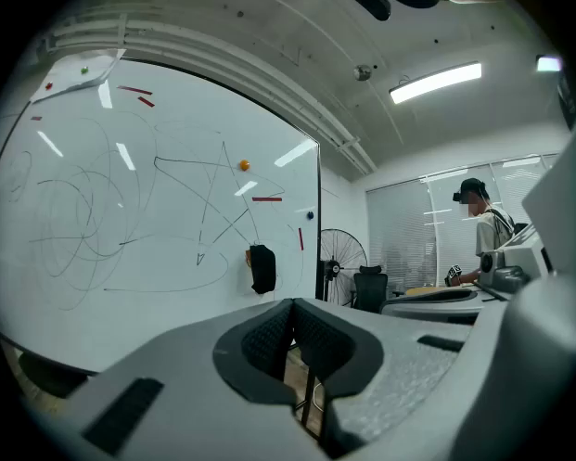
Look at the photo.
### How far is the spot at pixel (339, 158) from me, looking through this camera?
approx. 98.4 inches

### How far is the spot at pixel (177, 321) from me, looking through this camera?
approx. 9.1 inches

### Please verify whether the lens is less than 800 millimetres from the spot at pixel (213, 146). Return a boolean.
true

